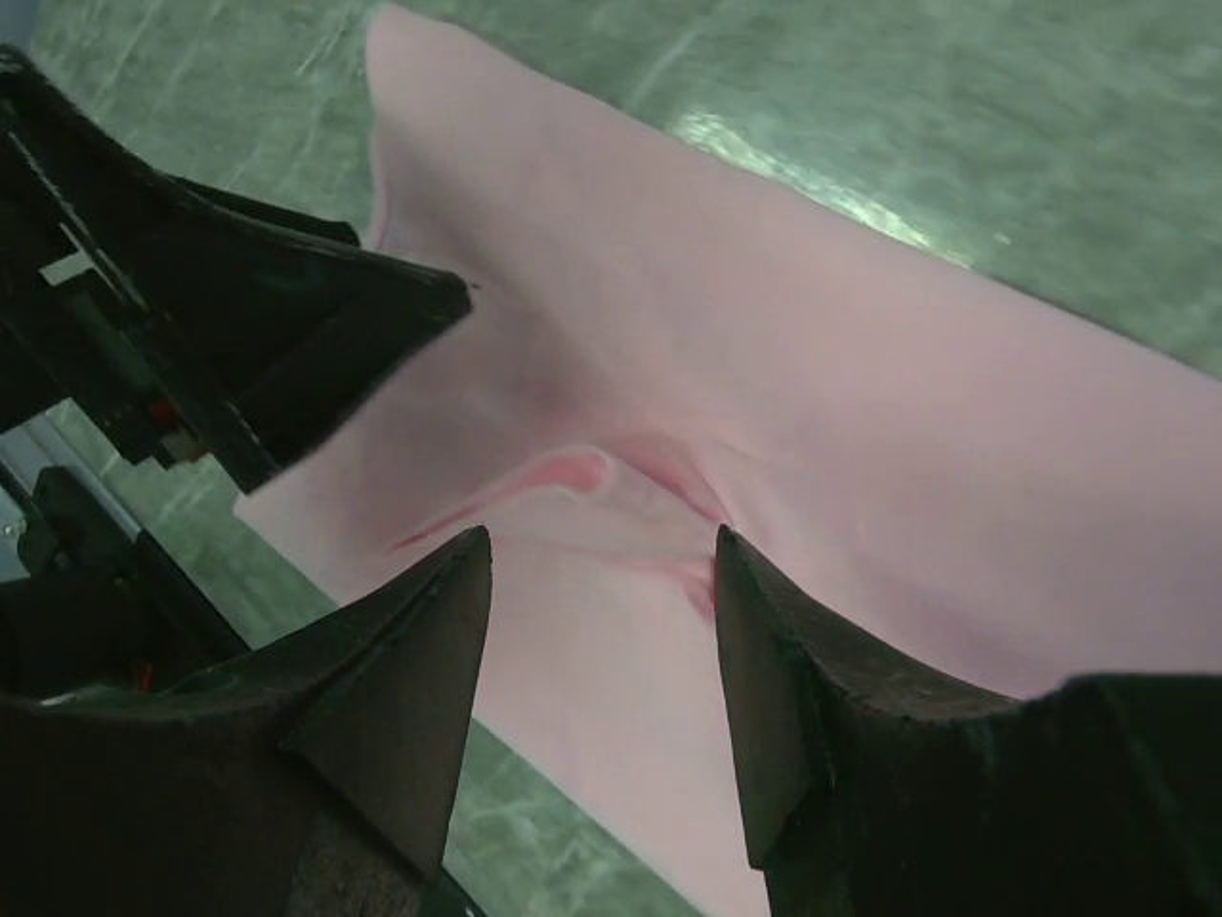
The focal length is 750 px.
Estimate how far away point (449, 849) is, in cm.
32.3
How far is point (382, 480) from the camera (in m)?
0.32
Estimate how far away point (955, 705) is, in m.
0.06
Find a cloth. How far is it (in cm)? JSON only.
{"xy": [694, 352], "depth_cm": 25.6}
